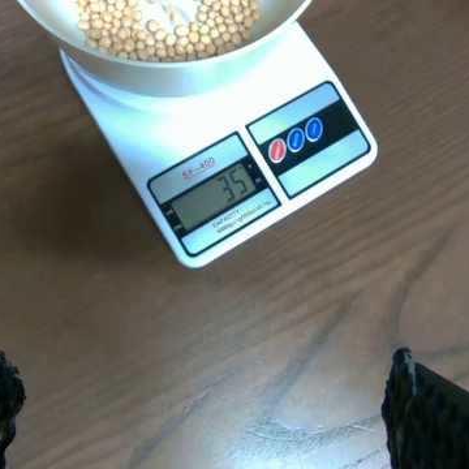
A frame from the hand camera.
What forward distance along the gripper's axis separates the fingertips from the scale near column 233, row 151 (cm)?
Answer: 19.6
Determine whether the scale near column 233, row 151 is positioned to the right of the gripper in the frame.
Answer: yep
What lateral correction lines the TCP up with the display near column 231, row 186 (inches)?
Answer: right 0.6
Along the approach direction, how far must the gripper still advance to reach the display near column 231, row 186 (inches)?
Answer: 7.3
